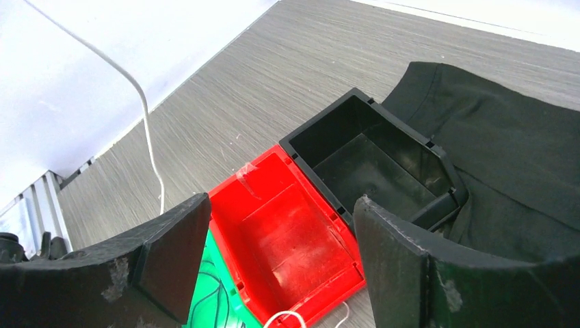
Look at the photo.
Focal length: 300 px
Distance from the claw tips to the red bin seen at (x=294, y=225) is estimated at 24 centimetres.
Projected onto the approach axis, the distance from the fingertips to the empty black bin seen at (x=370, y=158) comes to 18 centimetres.
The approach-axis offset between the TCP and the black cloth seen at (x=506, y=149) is 14 centimetres.
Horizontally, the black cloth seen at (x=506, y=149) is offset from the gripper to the right.
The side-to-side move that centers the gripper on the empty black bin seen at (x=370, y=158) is 12 centimetres to the right.
